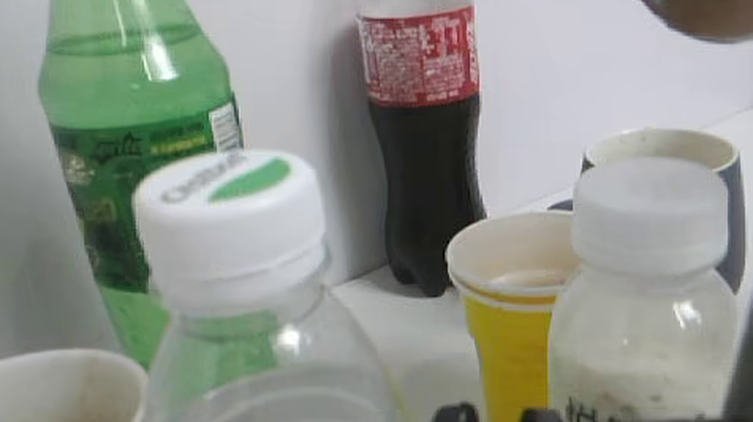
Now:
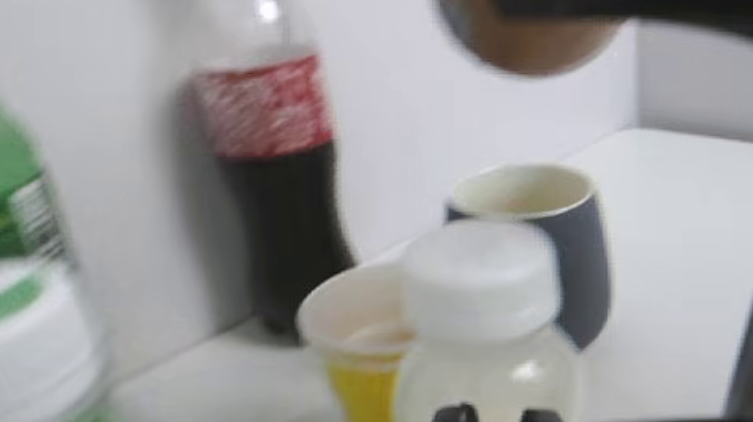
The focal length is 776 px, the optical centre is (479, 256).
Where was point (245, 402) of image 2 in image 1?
[380, 338]
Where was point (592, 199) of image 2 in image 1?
[736, 164]
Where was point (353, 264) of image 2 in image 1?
[486, 217]
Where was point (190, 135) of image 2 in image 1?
[345, 81]
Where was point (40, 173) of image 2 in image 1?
[231, 98]
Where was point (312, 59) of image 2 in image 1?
[467, 11]
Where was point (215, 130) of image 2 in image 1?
[372, 76]
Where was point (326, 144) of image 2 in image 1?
[474, 96]
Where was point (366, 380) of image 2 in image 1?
[505, 323]
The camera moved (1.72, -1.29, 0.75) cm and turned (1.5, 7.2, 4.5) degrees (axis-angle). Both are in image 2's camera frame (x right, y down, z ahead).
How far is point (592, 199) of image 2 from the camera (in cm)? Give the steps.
Same point in image 1: (736, 164)
Lens distortion: small
With the camera's turn undone = (736, 164) rotated by (-1.5, -7.2, -4.5) degrees = (624, 172)
Disparity in x = 624 − 592 = 32 px
Pixels from centre = 624 − 479 = 145 px
Depth = (focal length × move right − pixels from centre × move ahead) / disparity = (776 × 1.72 − 145 × 0.75) / 32 = (1334.72 − 108.75) / 32 = 1225.97 / 32 = 38.3 cm
